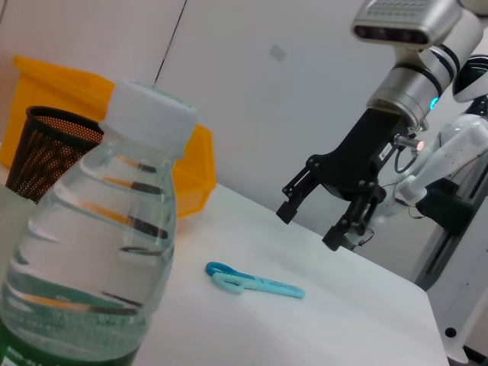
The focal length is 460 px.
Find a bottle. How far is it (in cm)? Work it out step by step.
Pixel: (100, 260)
Opposite edges: (35, 209), (171, 267)
Size in the image = √((171 − 35)² + (267 − 209)²) = 148 px
True size ≈ 5.4 cm
Distance from the camera = focal length × true size ÷ size in the image = 460 × 5.4 ÷ 148 = 16.8 cm
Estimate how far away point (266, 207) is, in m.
0.87
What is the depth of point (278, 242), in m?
0.68
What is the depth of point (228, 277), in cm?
47.7
